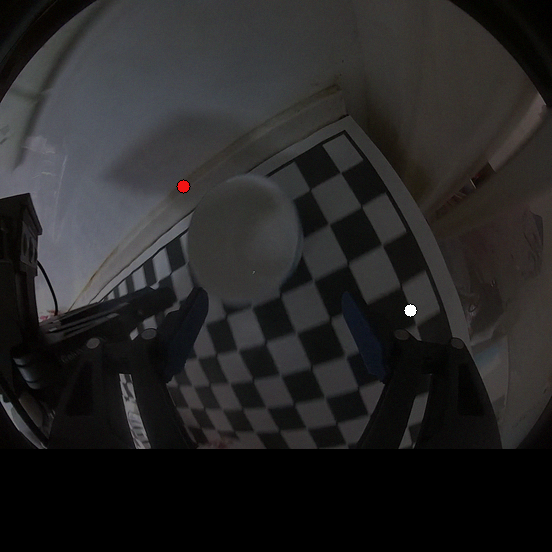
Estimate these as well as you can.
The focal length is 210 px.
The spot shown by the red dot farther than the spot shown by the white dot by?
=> 8.5 cm
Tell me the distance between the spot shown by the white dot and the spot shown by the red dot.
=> 30.1 cm
